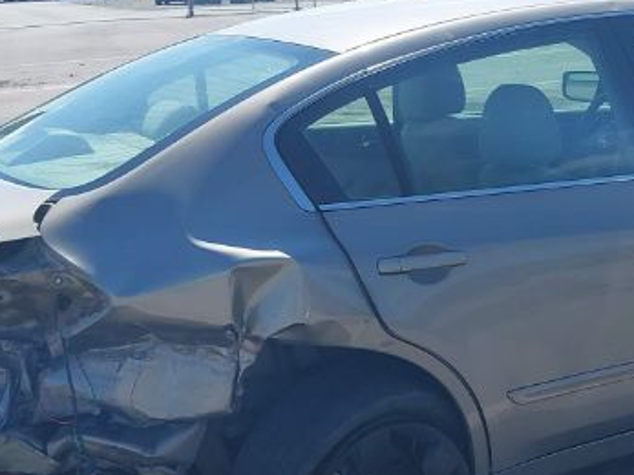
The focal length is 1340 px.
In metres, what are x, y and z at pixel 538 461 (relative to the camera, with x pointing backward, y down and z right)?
(-4.05, 0.68, 0.68)

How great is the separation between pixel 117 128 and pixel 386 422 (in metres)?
1.24

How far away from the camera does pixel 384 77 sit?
396cm

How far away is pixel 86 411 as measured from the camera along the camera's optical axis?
3.57 metres

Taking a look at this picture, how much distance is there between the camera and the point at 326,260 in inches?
144

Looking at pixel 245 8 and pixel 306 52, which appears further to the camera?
pixel 245 8

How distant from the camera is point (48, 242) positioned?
3.55 metres

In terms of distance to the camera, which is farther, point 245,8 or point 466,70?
point 245,8

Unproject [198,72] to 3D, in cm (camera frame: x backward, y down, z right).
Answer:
(-439, -52, -37)

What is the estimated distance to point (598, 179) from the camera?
160 inches

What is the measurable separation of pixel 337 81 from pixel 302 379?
86cm

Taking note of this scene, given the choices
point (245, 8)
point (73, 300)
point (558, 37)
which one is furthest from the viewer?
point (245, 8)

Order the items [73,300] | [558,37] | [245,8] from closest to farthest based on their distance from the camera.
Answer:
[73,300]
[558,37]
[245,8]

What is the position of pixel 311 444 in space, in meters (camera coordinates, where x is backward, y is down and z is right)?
(-3.65, 0.56, -0.02)

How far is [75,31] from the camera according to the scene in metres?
33.7

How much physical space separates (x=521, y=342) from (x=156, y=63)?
1.68m

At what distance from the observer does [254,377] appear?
3837 mm

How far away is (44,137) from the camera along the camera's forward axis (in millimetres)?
4438

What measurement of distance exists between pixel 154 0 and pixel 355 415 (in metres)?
48.0

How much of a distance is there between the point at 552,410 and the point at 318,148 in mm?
1054

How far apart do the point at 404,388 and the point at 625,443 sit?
0.86 meters

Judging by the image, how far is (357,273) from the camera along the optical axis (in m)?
3.69
